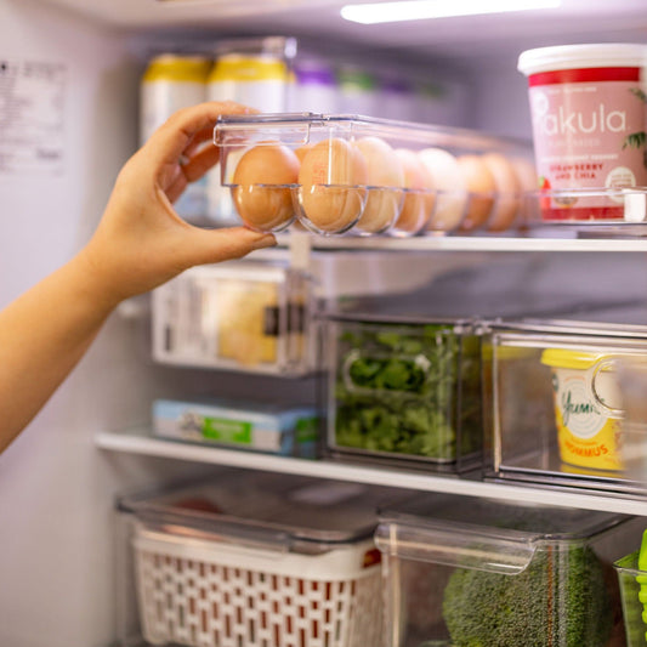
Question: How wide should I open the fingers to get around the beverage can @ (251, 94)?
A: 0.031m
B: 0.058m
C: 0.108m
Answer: B

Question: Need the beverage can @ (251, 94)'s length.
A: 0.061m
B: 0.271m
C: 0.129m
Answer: C

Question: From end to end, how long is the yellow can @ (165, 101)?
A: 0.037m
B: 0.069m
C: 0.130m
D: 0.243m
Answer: C

